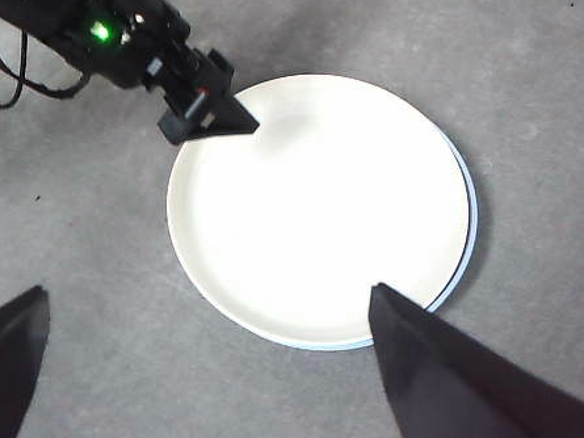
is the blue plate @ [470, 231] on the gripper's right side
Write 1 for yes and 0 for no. 1
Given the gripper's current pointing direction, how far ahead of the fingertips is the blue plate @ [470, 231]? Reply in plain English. Looks like 24.6cm.
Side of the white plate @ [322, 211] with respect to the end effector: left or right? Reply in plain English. Pretty sure it's right.
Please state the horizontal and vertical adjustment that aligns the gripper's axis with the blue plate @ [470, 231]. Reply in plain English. You'd move 17.3cm to the right and 11.3cm down.
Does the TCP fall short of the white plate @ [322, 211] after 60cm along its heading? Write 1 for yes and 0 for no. 0
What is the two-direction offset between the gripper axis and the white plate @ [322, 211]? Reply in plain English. It's 8.3cm to the right and 11.9cm down.
